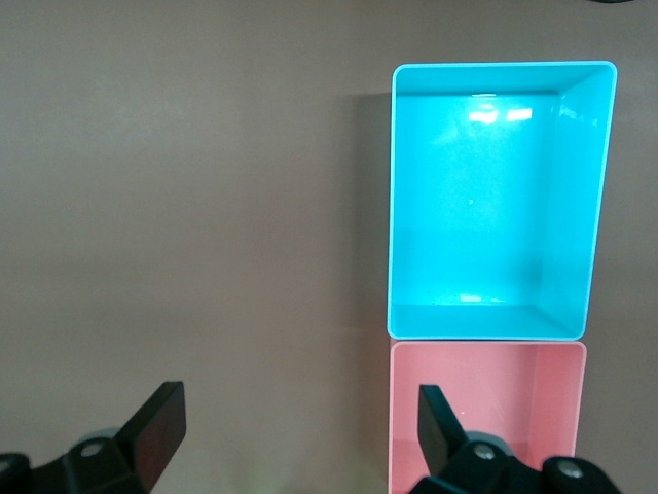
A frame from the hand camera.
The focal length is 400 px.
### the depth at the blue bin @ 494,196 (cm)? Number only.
55.4

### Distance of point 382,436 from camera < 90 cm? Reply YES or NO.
YES

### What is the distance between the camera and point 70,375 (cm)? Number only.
63.7

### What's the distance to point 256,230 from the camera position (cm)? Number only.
57.8

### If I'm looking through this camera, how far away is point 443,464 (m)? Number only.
0.115

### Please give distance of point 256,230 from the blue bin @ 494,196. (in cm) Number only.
34.0

